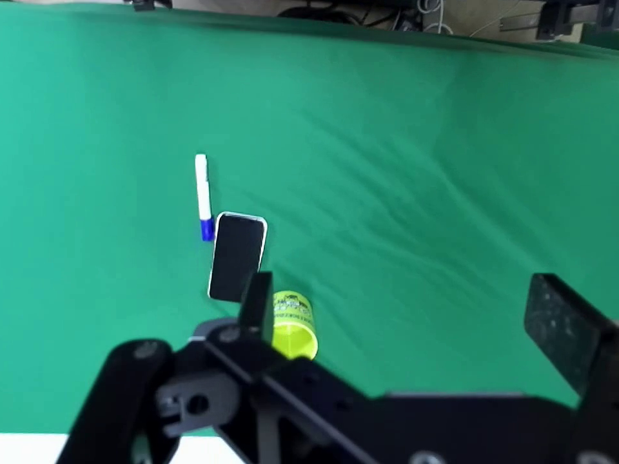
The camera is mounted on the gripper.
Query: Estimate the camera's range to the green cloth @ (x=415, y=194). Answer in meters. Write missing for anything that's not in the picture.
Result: 0.719 meters
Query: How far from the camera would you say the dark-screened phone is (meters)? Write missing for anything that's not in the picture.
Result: 0.729 meters
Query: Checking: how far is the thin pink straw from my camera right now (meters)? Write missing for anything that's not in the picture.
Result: missing
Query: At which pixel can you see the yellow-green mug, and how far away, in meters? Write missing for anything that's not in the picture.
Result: (x=294, y=316), 0.699 meters
